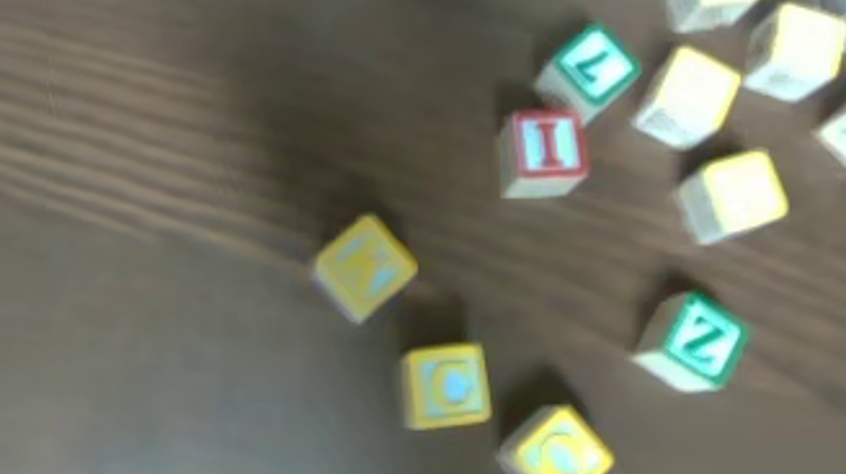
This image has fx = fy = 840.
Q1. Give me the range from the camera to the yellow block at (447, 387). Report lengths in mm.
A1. The depth of the yellow block at (447, 387) is 329mm.

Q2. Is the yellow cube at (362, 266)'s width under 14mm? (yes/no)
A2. No.

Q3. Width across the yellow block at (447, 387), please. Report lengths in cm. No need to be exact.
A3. The real width of the yellow block at (447, 387) is roughly 3cm.

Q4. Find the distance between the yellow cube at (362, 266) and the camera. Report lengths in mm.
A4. The estimated depth of the yellow cube at (362, 266) from the camera is 335mm.

